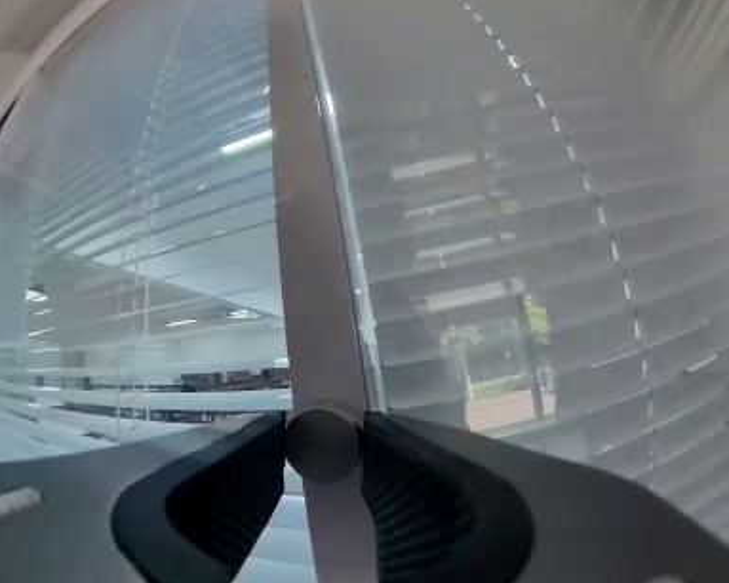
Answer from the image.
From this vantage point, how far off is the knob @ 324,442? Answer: 106 millimetres, roughly.
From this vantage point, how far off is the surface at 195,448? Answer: 63 millimetres, roughly.
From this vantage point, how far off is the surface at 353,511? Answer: 104 millimetres, roughly.
